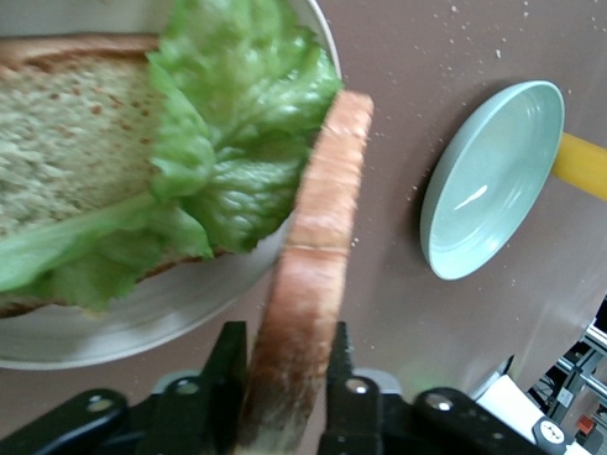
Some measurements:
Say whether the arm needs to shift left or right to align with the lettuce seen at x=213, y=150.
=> I'm going with left.
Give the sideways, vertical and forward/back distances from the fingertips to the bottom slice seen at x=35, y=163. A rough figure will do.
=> The fingertips need to go 90 mm to the left, 63 mm up and 11 mm forward.
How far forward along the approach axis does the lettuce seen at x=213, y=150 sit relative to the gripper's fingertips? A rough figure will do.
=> Looks like 37 mm.
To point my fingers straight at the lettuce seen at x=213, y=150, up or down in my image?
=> Up, in the image.
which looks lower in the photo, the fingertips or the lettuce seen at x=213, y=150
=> The fingertips are lower in the photo.
